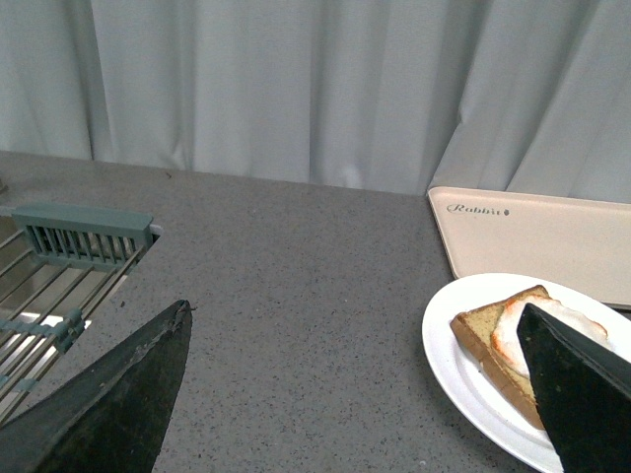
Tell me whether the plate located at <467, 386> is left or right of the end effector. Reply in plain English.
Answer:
Relative to the gripper, the plate located at <467, 386> is on the right.
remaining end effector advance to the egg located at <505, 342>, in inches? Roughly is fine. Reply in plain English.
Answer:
The egg located at <505, 342> lies ahead of the gripper tips, along the gripper axis, by 7 inches.
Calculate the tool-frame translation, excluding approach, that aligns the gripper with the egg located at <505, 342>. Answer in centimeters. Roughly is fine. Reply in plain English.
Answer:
To center the egg located at <505, 342> on the tool axis, the gripper moves 16 centimeters to the right and 18 centimeters down.
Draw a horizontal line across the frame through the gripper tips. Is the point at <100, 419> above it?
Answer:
No.
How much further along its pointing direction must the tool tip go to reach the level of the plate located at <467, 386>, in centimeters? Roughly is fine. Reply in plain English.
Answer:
Looking down the gripper's axis, the fingertips are behind the plate located at <467, 386> by 15 centimeters.
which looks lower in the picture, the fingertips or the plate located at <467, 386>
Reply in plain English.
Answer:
The plate located at <467, 386> is lower in the picture.
